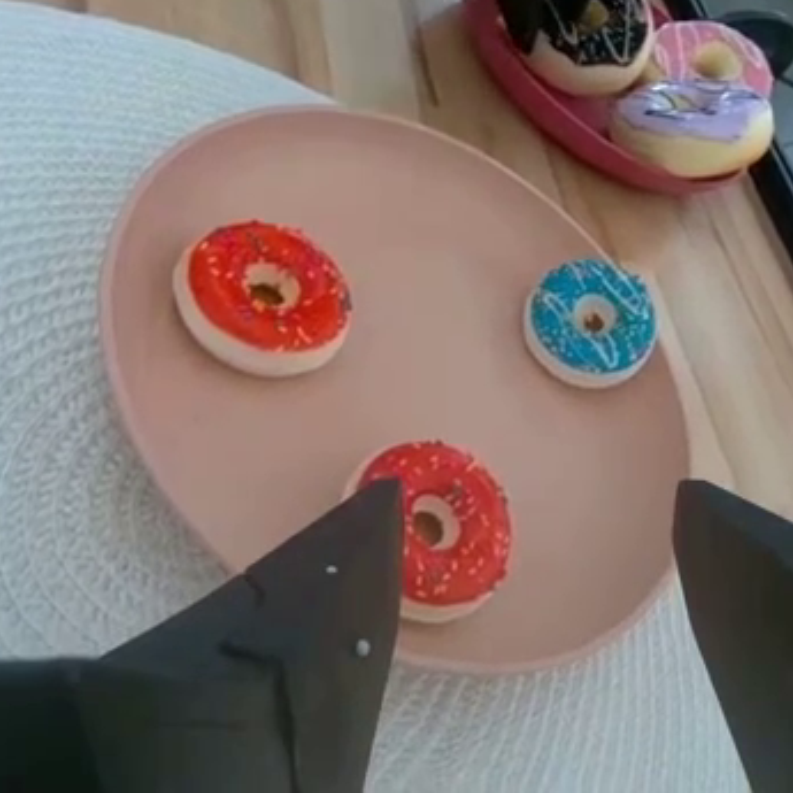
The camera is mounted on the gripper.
The salmon-pink plate @ column 442, row 233 — how much sideways and how much up or down to line up (millimetres)? Leave out the unit. Use signs: + is left and down. -> +25, -11
how far to the blue donut from the fingertips
I need it in millimetres. Leave out the unit. -> 171
Report the distance the salmon-pink plate @ column 442, row 233 lies ahead of the fingertips along the gripper's heading. I need it in millimetres. Leave out the unit. -> 186
